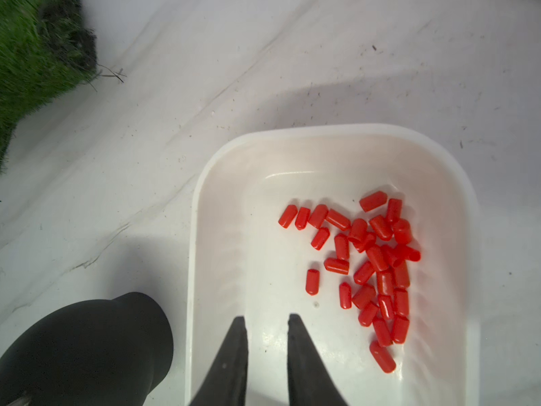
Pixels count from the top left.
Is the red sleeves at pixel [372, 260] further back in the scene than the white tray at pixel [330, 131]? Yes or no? Yes.
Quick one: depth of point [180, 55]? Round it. 25 cm.
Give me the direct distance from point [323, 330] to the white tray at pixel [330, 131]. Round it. 15 cm.
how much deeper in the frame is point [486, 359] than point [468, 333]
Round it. 5 cm.
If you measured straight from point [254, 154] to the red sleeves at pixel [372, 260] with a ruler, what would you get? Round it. 11 cm.
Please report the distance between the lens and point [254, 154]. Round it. 17 cm.
